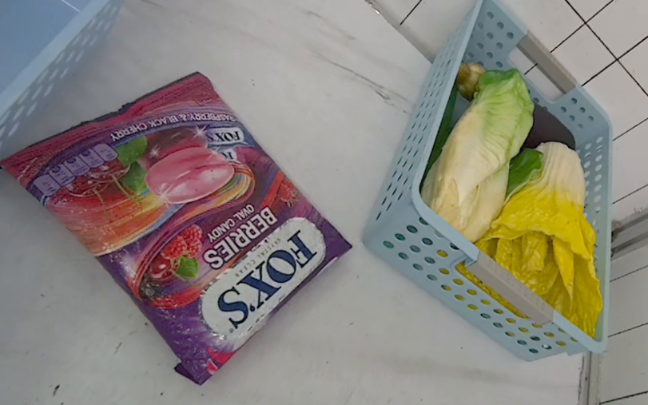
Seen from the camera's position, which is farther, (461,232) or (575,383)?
(575,383)

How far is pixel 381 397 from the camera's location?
1.248 feet

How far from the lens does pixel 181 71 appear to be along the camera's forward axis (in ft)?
1.375

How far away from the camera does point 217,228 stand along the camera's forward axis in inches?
13.83

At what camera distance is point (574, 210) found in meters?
0.420

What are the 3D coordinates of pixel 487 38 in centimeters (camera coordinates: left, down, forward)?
(-17.5, -16.4, 55.2)

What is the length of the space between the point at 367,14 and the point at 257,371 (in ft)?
1.132

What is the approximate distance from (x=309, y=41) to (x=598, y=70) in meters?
0.303

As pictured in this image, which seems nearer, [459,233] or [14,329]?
[14,329]

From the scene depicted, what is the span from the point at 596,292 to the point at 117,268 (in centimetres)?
33.7

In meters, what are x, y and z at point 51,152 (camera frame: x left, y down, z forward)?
(0.141, -0.025, 0.343)

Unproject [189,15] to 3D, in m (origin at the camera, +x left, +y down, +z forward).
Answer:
(0.093, -0.130, 0.442)

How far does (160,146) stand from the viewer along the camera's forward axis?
0.362 metres

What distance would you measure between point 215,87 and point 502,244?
252 millimetres

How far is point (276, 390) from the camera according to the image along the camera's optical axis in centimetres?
35.1

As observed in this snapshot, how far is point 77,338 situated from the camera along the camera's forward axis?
1.051ft

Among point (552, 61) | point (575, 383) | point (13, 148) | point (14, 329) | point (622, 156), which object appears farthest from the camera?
point (622, 156)

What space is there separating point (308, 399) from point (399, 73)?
30.8cm

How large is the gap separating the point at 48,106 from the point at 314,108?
0.591ft

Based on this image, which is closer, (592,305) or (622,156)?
(592,305)

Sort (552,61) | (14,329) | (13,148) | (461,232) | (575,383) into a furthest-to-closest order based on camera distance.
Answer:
1. (552,61)
2. (575,383)
3. (461,232)
4. (13,148)
5. (14,329)

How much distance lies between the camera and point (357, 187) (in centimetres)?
45.1

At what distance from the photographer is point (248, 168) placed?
382mm
